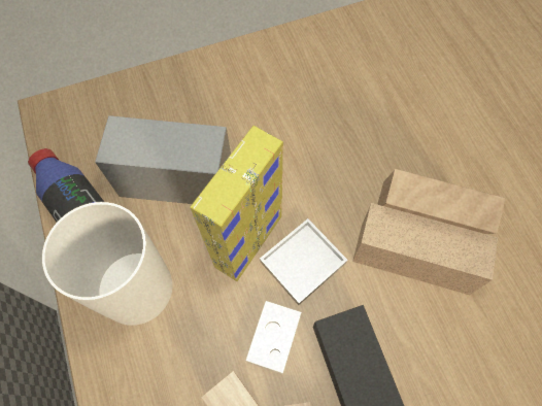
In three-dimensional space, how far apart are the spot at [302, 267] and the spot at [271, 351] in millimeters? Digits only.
96
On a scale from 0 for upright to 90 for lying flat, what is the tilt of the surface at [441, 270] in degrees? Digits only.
1
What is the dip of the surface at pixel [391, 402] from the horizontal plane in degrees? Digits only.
0
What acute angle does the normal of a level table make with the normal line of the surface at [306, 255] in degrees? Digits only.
0
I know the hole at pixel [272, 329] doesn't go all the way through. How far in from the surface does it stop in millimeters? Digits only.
12
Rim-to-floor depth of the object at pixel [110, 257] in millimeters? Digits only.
131
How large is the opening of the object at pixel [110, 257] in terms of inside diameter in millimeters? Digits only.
81
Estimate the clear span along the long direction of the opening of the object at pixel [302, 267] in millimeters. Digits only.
66
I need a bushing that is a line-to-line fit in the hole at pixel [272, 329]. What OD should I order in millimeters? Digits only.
17
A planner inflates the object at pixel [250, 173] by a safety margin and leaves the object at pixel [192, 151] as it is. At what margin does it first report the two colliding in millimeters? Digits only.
31
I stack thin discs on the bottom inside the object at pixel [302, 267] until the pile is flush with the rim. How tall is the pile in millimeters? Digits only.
11
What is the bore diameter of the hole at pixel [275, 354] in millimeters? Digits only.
11
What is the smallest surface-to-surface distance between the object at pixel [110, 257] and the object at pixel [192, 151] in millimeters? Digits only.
62
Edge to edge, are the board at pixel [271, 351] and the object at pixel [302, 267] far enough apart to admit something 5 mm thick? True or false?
True
